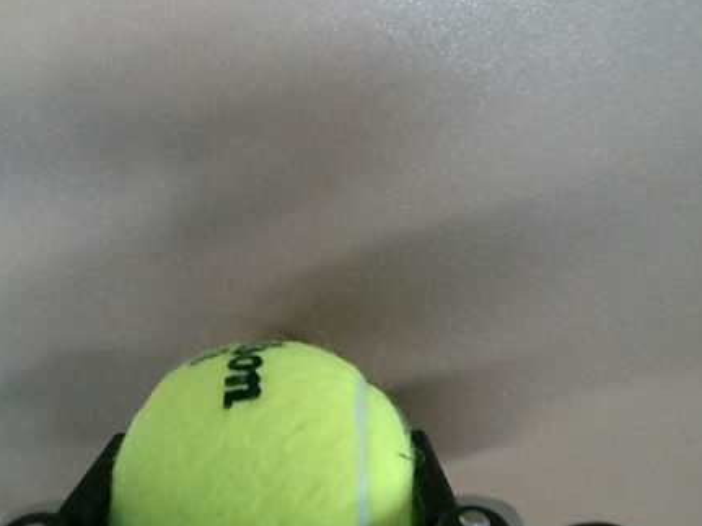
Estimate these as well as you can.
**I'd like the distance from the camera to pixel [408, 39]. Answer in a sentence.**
The picture puts pixel [408, 39] at a depth of 15.4cm.

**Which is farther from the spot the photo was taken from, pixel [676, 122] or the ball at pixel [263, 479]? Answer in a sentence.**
Of pixel [676, 122] and the ball at pixel [263, 479], the more remote from the camera is pixel [676, 122].

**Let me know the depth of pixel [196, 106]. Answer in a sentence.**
From the viewpoint of this photo, pixel [196, 106] is 15.8cm away.

